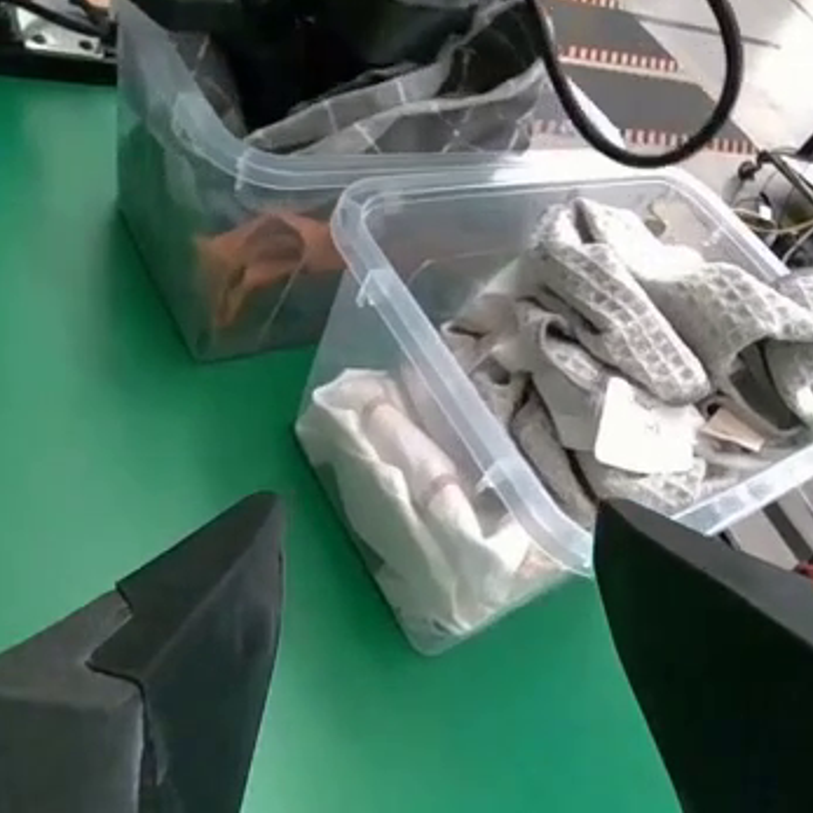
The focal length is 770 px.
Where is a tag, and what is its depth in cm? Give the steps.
Position in the image: (650, 434)
Edges: (638, 471), (655, 405)
Size in pixels = √((655 − 638)² + (471 − 405)²) = 68 px
True size ≈ 2.2 cm
Distance = focal length × true size ÷ size in pixels = 770 × 2.2 ÷ 68 = 24.9 cm
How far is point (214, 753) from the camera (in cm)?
7.5
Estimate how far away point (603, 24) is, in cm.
339.6
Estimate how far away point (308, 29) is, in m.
0.292
